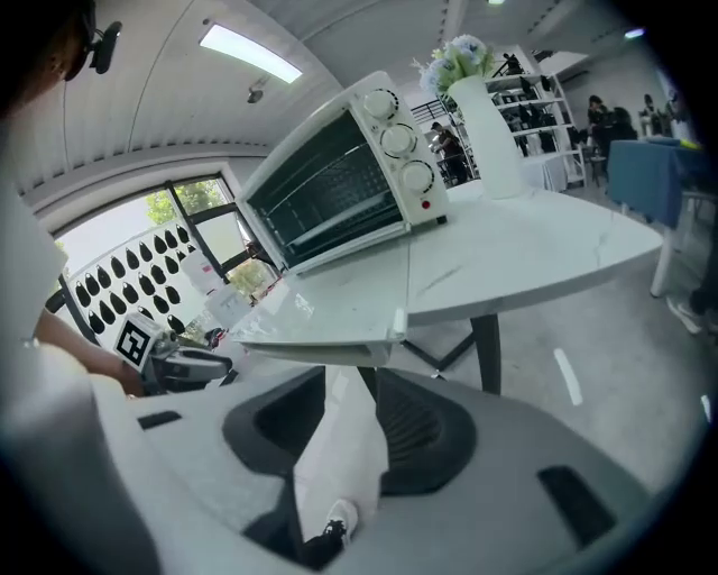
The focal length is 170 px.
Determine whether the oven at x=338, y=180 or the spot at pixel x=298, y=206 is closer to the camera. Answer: The oven at x=338, y=180
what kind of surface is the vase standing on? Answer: a shiny white tabletop with faint marble-like veins.
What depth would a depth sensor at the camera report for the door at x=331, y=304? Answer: Approx. 8.1 inches
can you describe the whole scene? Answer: a white countertop oven sits on a white table beside a white vase of pale blue and white flowers. someone is at the left near a device with a black and white square marker, and rows of dark items hang on a white board behind. further back there are shelves and a few people in a big bright room.
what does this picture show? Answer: a fisheye view of a white toaster oven and a vase of flowers on a white table, with a gripper in the foreground.
